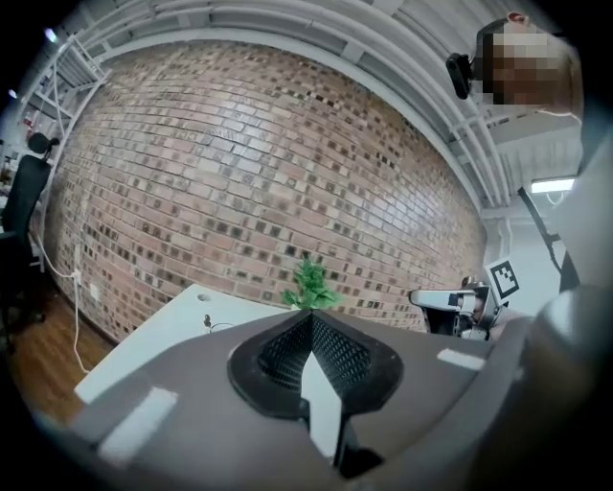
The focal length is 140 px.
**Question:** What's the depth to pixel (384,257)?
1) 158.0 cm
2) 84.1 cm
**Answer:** 2

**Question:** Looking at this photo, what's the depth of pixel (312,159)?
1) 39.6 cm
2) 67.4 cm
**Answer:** 2

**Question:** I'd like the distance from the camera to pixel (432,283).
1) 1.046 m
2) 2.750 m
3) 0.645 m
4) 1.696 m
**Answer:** 1

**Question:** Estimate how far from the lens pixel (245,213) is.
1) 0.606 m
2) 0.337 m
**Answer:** 1

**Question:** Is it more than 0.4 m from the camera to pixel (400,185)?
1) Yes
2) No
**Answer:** 1

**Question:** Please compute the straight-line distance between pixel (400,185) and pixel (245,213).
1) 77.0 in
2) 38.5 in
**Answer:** 2

